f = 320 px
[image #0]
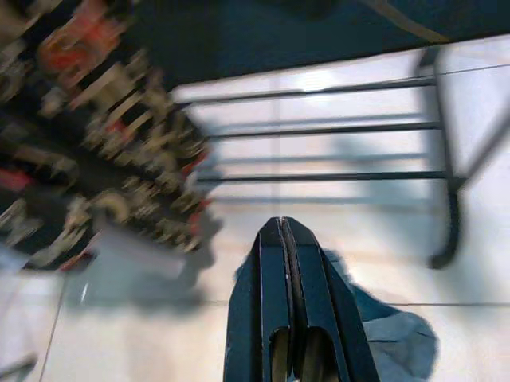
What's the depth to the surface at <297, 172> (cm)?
76.2 centimeters.
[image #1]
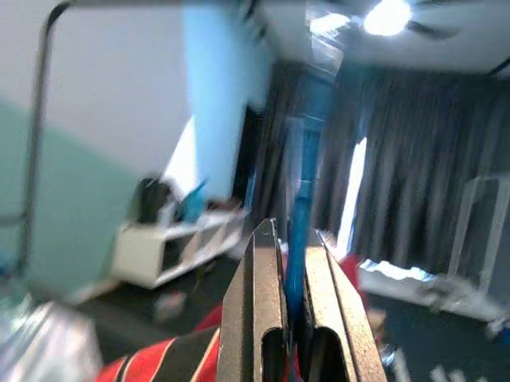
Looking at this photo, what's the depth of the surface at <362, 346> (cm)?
6.4 centimeters.
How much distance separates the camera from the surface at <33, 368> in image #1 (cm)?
47.5 centimeters.
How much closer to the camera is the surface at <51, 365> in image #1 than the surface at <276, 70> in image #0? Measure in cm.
32.3 centimeters.
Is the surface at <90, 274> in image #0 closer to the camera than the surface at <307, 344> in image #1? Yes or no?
No.
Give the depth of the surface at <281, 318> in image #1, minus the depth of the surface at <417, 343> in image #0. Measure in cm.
-48.9 centimeters.
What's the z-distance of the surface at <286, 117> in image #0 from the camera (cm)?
81.6 centimeters.
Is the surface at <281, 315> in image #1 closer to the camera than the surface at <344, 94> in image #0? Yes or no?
Yes.
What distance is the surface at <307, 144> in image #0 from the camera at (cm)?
78.3 centimeters.
